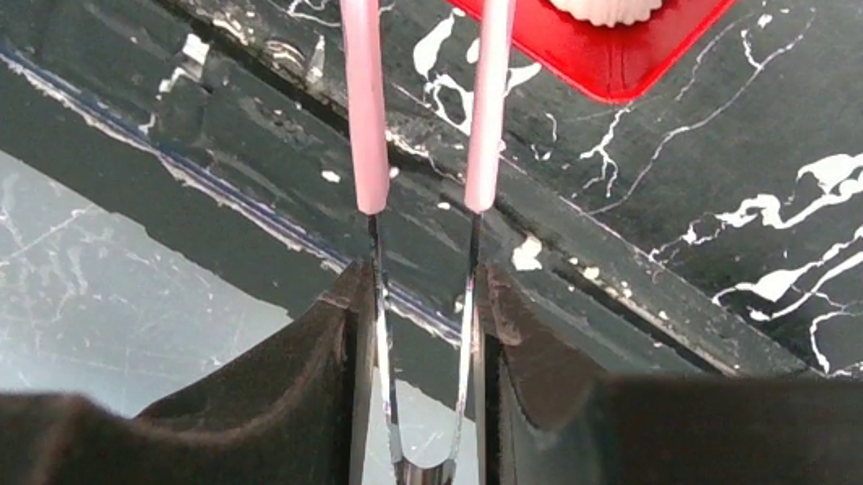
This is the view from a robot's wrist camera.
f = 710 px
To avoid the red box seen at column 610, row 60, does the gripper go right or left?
left
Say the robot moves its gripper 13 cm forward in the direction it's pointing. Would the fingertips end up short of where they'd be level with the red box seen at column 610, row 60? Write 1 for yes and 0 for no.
0
